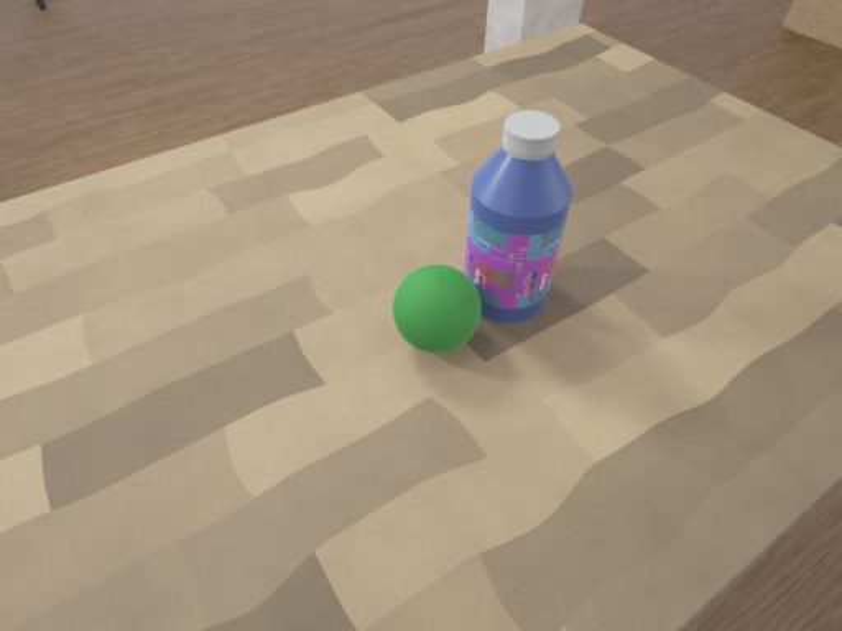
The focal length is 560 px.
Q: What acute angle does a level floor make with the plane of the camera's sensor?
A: about 41 deg
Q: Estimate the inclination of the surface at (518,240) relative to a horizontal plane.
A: about 90 deg
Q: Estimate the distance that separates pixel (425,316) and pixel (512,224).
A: about 0.074 m
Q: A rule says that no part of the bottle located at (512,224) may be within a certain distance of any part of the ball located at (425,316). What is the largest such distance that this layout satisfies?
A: about 0.007 m
